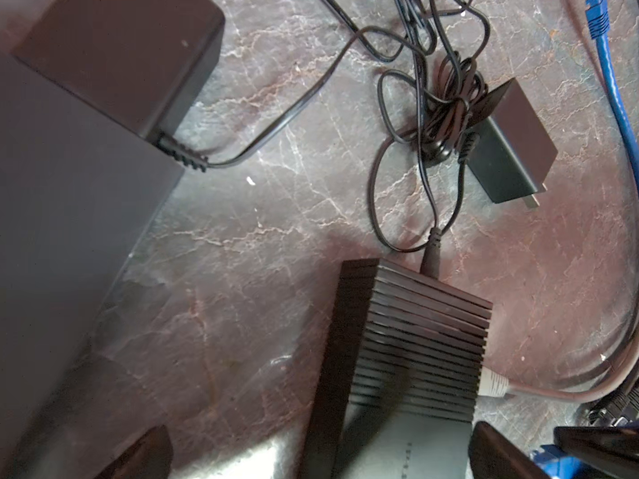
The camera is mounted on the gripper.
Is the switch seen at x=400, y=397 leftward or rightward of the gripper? The switch seen at x=400, y=397? right.
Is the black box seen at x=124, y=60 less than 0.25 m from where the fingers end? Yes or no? Yes
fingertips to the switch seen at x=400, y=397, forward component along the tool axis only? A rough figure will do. 0.02 m forward.
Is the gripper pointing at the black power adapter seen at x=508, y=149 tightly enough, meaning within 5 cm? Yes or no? No
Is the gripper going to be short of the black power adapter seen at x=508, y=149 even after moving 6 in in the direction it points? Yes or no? No
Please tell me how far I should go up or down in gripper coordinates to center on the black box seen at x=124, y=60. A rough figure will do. The up/down move of the end effector in its own frame that lines it up with the black box seen at x=124, y=60 is 0.10 m up.
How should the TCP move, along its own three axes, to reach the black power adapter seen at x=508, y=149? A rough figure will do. Move 0.10 m right, 0.07 m up and 0.10 m forward.
